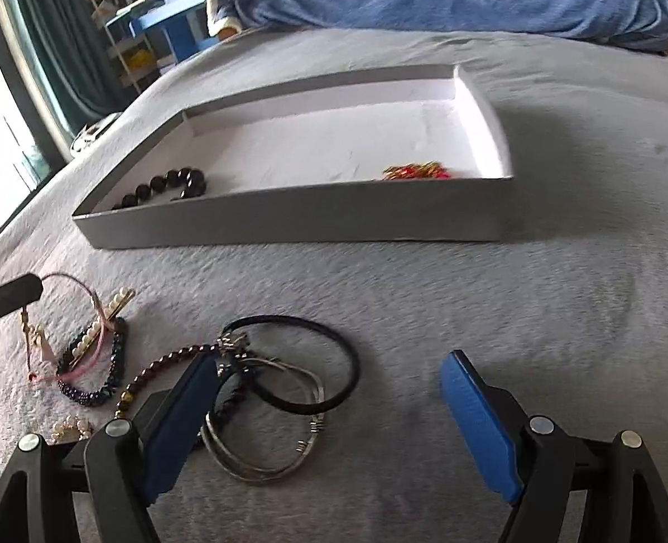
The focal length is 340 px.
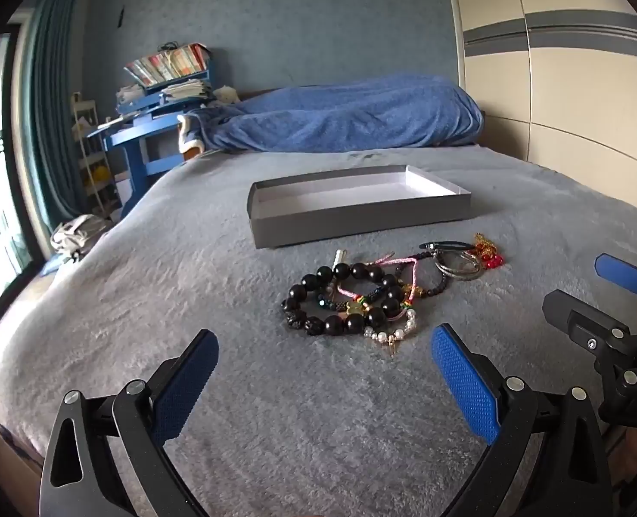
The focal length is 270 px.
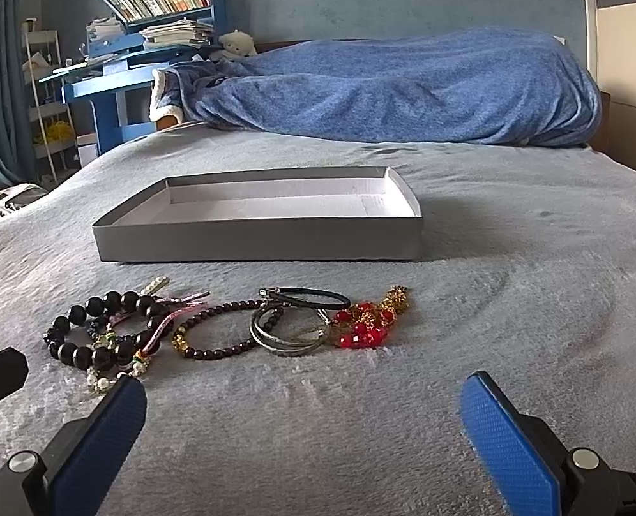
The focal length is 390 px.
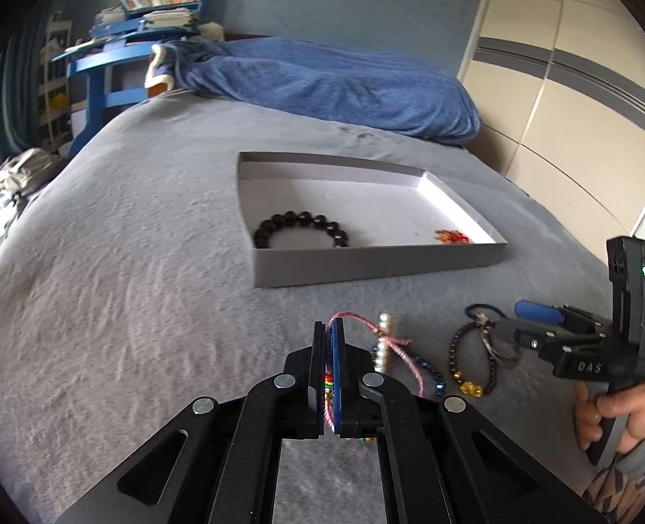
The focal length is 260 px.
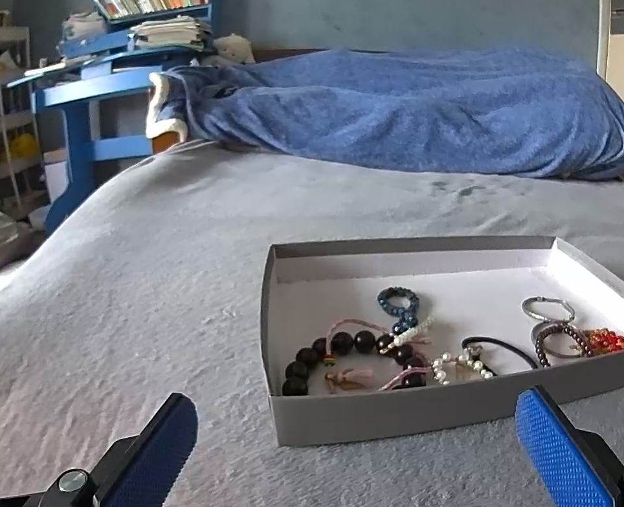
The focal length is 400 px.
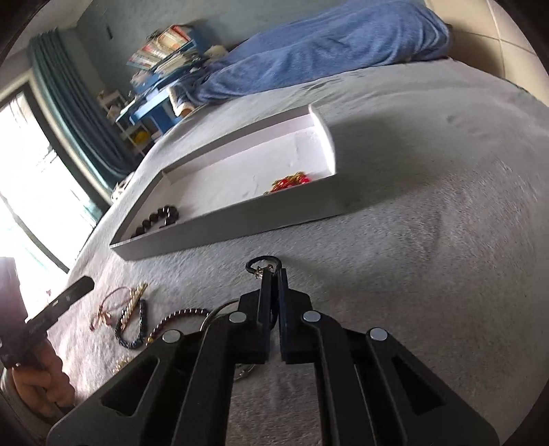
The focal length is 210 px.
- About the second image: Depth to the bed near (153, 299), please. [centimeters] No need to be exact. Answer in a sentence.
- The photo places the bed near (153, 299) at a depth of 23 centimetres.
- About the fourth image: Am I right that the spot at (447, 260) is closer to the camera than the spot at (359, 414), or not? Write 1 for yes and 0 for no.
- 0
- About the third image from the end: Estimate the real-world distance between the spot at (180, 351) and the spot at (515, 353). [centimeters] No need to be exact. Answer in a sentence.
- From the spot at (180, 351) to the spot at (515, 353) it is 26 centimetres.
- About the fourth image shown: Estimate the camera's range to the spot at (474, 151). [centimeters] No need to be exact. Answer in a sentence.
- The spot at (474, 151) lies at roughly 154 centimetres from the camera.
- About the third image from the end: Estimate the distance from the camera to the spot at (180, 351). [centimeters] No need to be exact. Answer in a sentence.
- The estimated depth of the spot at (180, 351) from the camera is 13 centimetres.
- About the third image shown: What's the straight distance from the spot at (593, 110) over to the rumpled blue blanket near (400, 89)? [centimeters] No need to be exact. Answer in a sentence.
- The rumpled blue blanket near (400, 89) lies at a distance from the spot at (593, 110) of about 58 centimetres.
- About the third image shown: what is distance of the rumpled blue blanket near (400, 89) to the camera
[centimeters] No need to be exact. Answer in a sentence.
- Along the camera's viewing axis, the rumpled blue blanket near (400, 89) is 105 centimetres out.
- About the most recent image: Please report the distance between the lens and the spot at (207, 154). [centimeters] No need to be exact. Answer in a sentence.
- The spot at (207, 154) lies at roughly 33 centimetres from the camera.
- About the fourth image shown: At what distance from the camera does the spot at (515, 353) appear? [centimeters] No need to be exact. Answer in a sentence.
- In camera coordinates, the spot at (515, 353) has a depth of 18 centimetres.
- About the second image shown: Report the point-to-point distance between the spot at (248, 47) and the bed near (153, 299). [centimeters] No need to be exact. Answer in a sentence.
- Going straight from the spot at (248, 47) to the bed near (153, 299) covers 195 centimetres.
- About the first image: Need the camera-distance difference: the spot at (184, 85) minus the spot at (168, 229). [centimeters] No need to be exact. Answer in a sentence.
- Relative to the camera, the spot at (184, 85) is deeper than the spot at (168, 229) by 37 centimetres.
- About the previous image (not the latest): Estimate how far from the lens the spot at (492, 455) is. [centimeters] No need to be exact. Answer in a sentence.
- The estimated depth of the spot at (492, 455) from the camera is 17 centimetres.
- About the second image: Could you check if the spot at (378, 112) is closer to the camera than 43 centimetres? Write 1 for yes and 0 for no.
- 0
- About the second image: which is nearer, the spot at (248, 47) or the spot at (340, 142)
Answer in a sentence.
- From the camera's viewpoint, the closer of the spot at (248, 47) and the spot at (340, 142) is the spot at (340, 142).
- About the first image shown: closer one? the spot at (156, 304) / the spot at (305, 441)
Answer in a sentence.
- Weighing the spot at (156, 304) against the spot at (305, 441) for camera distance, the nearer is the spot at (305, 441).
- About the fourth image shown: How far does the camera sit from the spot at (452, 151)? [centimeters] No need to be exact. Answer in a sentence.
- From the lens, the spot at (452, 151) is about 89 centimetres away.
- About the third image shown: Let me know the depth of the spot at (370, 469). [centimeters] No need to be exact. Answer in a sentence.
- The spot at (370, 469) is at a depth of 14 centimetres.
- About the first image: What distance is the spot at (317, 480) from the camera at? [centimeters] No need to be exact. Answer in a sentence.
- The photo places the spot at (317, 480) at a depth of 10 centimetres.
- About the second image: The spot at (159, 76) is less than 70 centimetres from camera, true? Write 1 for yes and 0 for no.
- 0
